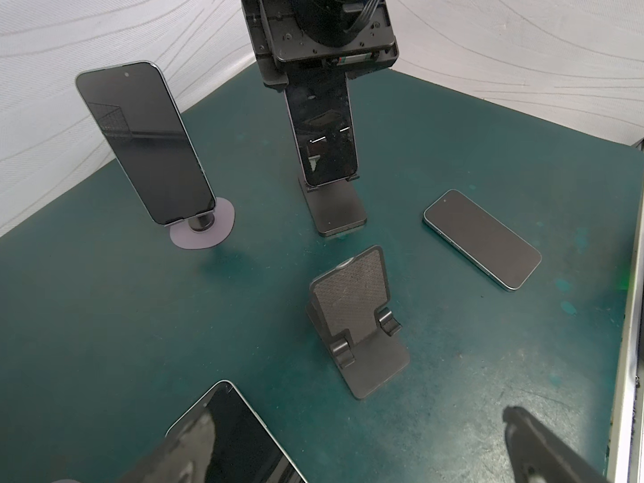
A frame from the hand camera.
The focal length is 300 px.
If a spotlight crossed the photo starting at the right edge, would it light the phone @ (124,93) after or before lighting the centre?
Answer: after
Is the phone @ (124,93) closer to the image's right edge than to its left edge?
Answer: no
